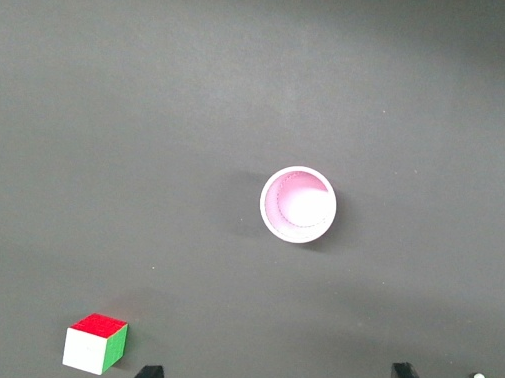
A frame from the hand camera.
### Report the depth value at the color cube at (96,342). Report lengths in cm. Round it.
56 cm

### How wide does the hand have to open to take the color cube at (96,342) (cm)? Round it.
9 cm

